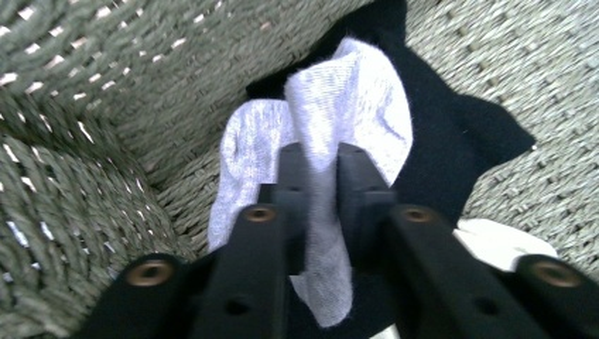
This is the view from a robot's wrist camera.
In this picture, how far from the camera is the black garment seen at (458, 141)? (Use 'n/a' if it's out of view.)
approximately 5.9 in
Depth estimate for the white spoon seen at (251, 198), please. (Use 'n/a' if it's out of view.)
n/a
